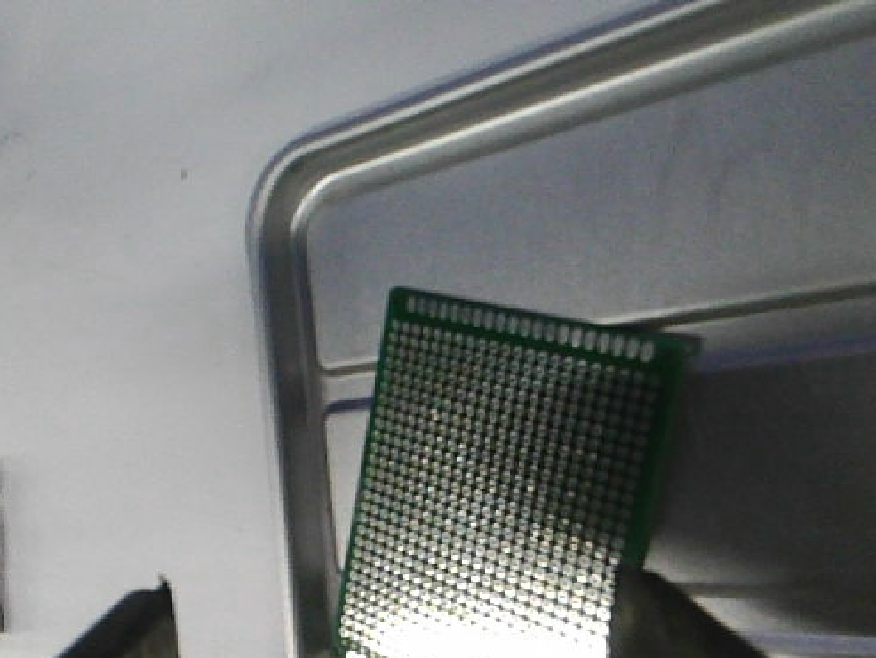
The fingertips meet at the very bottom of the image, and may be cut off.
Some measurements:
**Would the gripper still be short of the green circuit board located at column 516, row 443 after advancing 10 centimetres in the direction it points? Write 1 for yes and 0 for no.**
0

**how much sideways and how much vertical for the gripper to target the green circuit board
Measure in cm.**
2.2 to the right, 0.9 up

**am I lined up on the silver-grey tray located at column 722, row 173 to within 4 centimetres
Write 1 for yes and 0 for no.**
0

**How far forward until the jaws are level with the silver-grey tray in cm? Digits only.**
4.4

